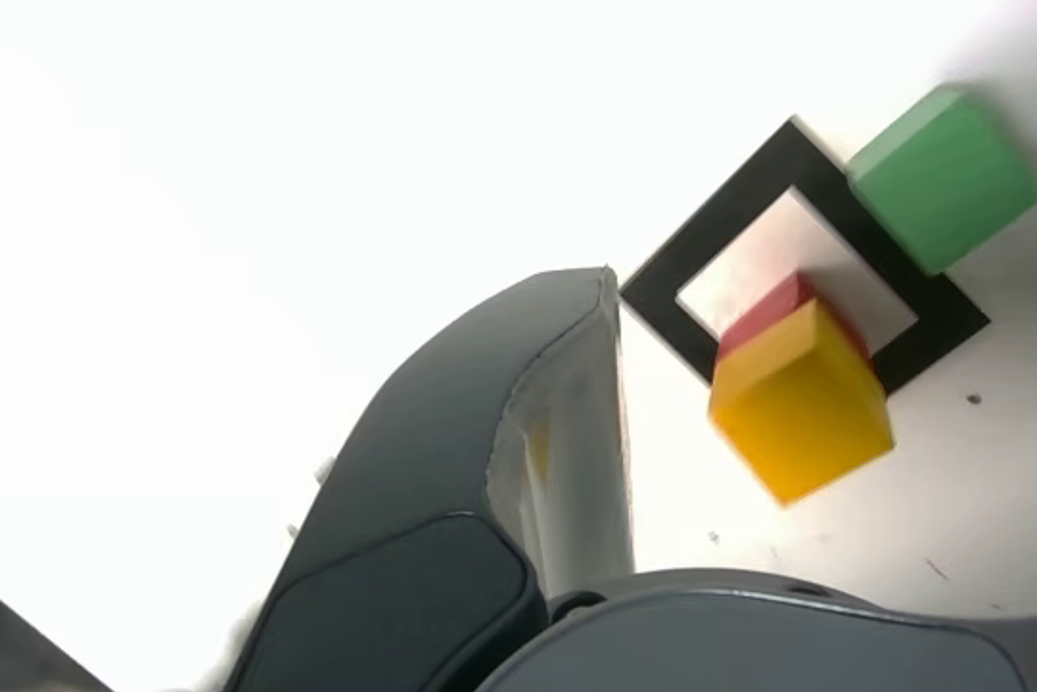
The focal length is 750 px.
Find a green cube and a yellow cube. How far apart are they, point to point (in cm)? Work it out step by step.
Green cube: at (944, 179), depth ≈ 22.4 cm
Yellow cube: at (798, 401), depth ≈ 22.1 cm
Offset in the image plane ≈ 8.0 cm
Depth offset = 22.4 - 22.1 = 0.3 cm
Straight-line distance = sqrt(offset in the image plane^2 + depth offset^2) = sqrt(8.0^2 + 0.3^2) = 8.0 cm
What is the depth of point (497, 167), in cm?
29.8
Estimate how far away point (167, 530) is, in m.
0.43
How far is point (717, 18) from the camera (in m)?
0.26
